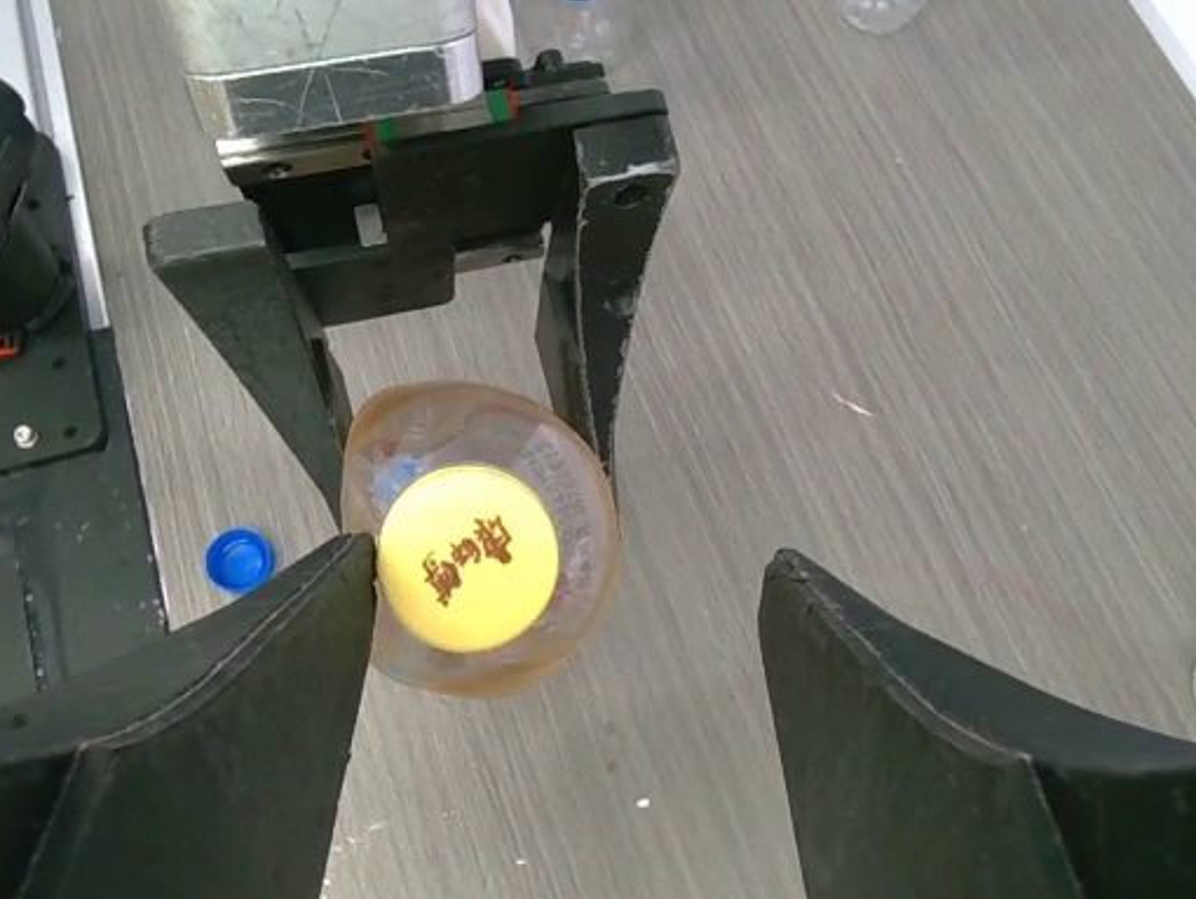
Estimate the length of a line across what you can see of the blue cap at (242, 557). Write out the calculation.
Actual span ≈ 3.0 cm
Opposite edges: (217, 583), (262, 538)
Apparent span = √((262 − 217)² + (583 − 538)²) = 64 px
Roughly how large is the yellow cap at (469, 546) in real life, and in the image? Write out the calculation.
Actual span ≈ 3.0 cm
Opposite edges: (469, 465), (469, 651)
Apparent span = 651 − 465 = 186 px
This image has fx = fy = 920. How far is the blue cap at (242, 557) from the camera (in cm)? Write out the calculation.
Distance from the camera = focal length × actual span / apparent span = 920 × 3.0 / 64 = 43.1 cm
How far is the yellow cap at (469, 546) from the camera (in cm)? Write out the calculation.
Distance from the camera = focal length × actual span / apparent span = 920 × 3.0 / 186 = 14.8 cm
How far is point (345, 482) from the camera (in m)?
0.193
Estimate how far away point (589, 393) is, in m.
0.231
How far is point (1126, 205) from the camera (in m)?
0.572
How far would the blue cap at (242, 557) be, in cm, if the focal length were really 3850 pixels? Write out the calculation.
Distance from the camera = focal length × actual span / apparent span = 3850 × 3.0 / 64 = 180.5 cm
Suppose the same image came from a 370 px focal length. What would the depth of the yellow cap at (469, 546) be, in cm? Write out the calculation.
Distance from the camera = focal length × actual span / apparent span = 370 × 3.0 / 186 = 6.0 cm
